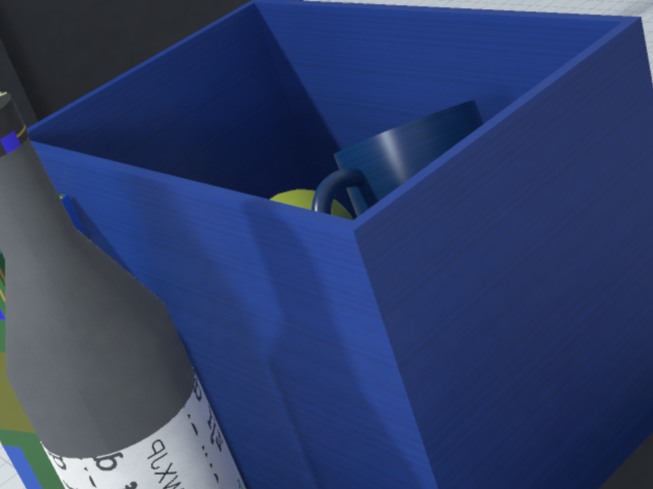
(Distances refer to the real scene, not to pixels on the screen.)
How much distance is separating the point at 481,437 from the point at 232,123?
322 millimetres

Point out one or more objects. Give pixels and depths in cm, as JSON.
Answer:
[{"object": "bottle", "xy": [105, 374], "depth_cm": 49.3}]

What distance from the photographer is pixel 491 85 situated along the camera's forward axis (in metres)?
0.657

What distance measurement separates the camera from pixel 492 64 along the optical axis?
0.648m

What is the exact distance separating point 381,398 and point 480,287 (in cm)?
6.6

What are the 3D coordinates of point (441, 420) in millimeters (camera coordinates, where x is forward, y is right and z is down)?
(524, 51, 78)

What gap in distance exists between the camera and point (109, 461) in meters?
0.511

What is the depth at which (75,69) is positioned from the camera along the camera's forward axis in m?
0.909

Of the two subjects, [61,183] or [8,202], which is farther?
[61,183]

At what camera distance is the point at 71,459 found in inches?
20.27

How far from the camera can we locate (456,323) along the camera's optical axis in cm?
51.8

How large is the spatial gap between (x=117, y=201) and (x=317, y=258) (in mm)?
160

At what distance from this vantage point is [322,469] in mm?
611

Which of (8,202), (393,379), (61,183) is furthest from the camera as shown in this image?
(61,183)

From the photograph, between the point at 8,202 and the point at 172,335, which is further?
the point at 172,335

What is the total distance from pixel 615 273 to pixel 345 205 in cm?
27.5

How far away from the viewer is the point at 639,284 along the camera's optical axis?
1.993 feet

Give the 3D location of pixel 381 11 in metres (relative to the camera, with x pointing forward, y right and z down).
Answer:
(0.691, 0.032, -0.135)
